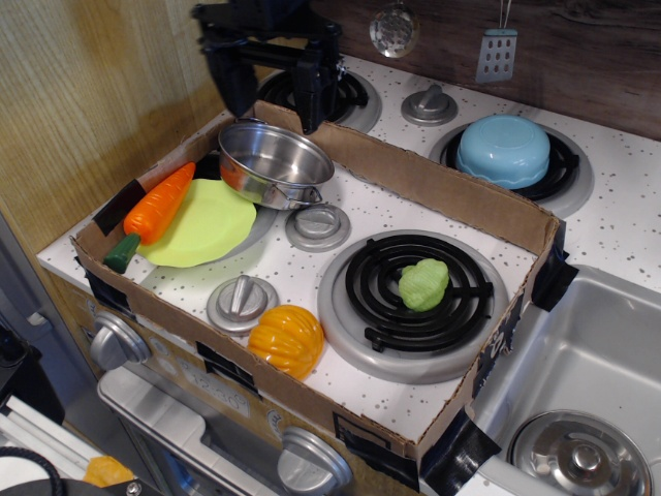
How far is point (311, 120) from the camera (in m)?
0.376
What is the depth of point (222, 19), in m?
0.366
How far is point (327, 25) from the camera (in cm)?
34.5
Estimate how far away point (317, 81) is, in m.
0.356
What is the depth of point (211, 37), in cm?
38.1
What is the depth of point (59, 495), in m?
0.270
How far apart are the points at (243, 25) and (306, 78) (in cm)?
4.7
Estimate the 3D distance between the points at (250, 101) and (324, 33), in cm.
9.5
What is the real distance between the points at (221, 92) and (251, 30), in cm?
5.9
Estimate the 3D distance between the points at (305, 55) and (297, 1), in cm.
3.5
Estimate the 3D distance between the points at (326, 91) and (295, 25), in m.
0.048
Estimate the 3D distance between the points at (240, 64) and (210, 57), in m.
0.022
